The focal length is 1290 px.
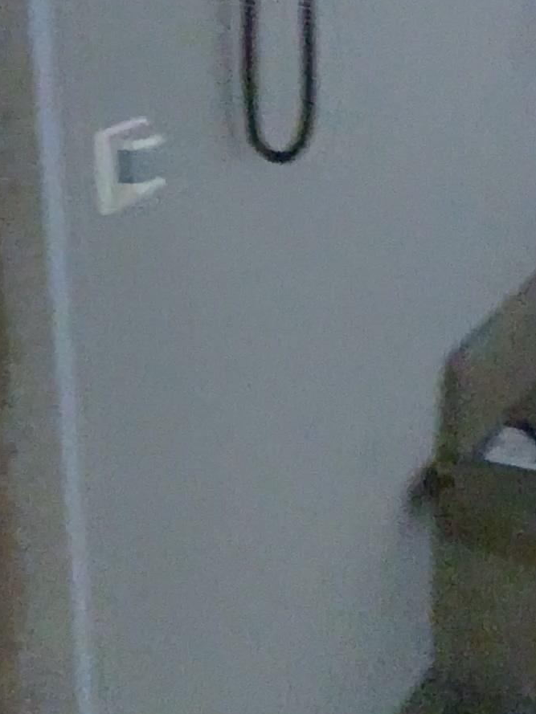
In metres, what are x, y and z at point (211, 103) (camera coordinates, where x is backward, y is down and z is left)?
(-1.38, -0.28, 0.06)

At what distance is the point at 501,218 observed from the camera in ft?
7.87

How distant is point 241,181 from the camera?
1480mm

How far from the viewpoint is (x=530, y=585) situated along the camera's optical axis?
6.98ft

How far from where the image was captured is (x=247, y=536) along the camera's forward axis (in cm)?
165

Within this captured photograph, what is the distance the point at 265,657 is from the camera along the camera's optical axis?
177 centimetres

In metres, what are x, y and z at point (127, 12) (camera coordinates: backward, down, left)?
(-1.19, -0.33, 0.13)

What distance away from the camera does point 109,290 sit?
4.10 feet

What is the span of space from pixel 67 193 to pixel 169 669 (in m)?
0.63

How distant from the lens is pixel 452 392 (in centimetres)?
221

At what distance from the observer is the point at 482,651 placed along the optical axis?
2202 millimetres

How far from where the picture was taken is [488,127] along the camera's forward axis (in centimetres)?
225

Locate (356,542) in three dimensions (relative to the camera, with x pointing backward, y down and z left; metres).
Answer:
(-1.99, 0.27, -0.13)
